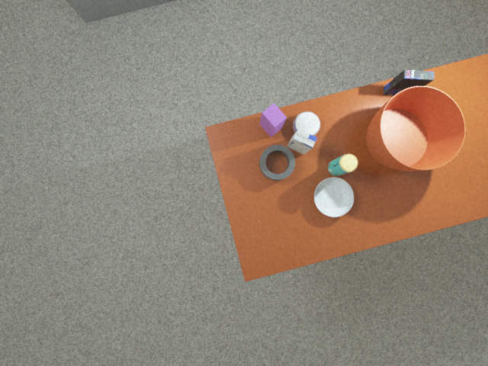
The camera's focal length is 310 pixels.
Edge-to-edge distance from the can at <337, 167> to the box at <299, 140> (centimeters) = 8.7
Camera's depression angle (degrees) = 86
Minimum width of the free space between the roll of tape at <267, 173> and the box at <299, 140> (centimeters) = 1.3
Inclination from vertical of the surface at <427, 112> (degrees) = 10
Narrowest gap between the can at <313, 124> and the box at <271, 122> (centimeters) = 3.8
